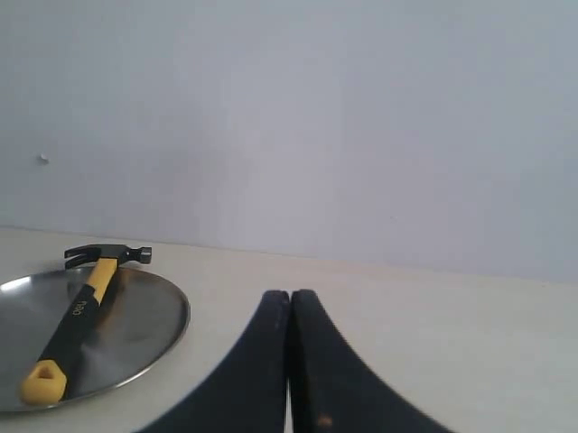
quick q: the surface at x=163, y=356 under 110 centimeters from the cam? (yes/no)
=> Yes.
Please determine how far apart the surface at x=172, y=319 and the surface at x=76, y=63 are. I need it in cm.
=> 38.5
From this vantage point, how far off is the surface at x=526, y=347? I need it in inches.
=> 20.4
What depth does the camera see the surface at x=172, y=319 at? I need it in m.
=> 0.516
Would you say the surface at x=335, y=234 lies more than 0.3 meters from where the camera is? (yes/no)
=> Yes.
